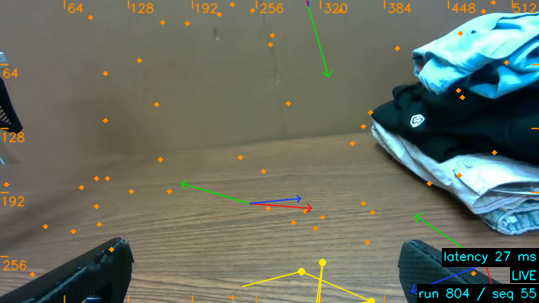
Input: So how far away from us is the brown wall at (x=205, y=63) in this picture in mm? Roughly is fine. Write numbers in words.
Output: five hundred eighty-seven millimetres
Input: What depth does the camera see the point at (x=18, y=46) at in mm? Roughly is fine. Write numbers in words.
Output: six hundred twenty-eight millimetres
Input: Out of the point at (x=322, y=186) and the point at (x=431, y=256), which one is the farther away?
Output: the point at (x=322, y=186)
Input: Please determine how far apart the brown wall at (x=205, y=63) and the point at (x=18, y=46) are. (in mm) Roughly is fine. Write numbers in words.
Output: four hundred forty-one millimetres
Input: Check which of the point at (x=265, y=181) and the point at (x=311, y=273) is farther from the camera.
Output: the point at (x=265, y=181)
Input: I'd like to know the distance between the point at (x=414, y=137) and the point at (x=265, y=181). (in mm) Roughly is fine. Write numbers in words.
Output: two hundred forty-two millimetres
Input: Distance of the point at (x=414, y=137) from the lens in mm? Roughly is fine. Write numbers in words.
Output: three hundred ninety-seven millimetres
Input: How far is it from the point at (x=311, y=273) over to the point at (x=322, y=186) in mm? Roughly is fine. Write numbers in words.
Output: one hundred seventy millimetres
